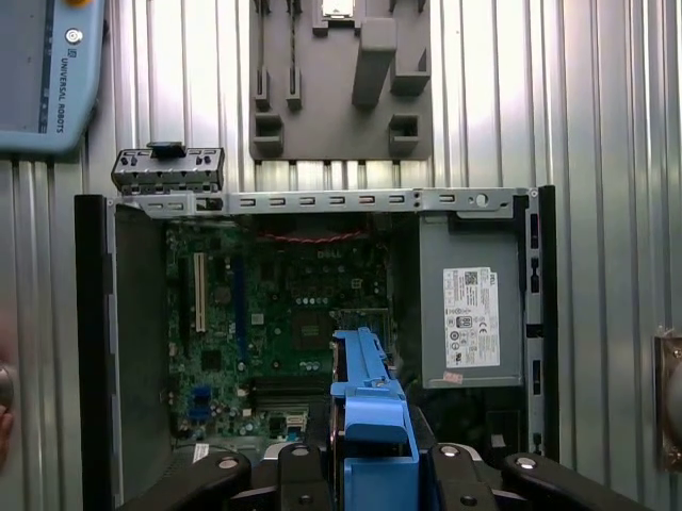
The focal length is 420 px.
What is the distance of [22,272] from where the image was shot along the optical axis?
0.479 m

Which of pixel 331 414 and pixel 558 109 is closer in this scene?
pixel 331 414

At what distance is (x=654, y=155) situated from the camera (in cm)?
49.6

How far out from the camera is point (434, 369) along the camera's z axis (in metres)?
0.329

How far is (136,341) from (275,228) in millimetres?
163

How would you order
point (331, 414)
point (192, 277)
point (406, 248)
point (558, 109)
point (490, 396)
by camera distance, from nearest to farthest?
1. point (331, 414)
2. point (490, 396)
3. point (406, 248)
4. point (192, 277)
5. point (558, 109)

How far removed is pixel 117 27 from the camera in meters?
0.481

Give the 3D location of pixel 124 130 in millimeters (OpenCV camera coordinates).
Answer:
(-250, -151, 482)

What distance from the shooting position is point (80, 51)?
1.458ft

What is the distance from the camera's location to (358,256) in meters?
0.467

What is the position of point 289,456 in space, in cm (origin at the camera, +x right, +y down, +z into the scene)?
(-1.3, 5.0, 10.8)

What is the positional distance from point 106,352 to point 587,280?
503mm

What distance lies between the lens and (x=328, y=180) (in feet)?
1.595

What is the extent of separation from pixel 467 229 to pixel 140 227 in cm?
28.8

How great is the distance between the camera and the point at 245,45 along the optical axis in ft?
1.590

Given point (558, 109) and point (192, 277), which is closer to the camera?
point (192, 277)

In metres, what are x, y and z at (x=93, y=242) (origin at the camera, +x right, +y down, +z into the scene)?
(-0.183, -0.014, 0.309)

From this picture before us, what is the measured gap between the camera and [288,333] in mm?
467

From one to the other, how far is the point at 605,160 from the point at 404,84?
10.15 inches

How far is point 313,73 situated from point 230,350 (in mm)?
326

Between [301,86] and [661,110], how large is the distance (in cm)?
42.8

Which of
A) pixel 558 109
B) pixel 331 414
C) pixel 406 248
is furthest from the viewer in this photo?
pixel 558 109

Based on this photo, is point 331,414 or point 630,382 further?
point 630,382
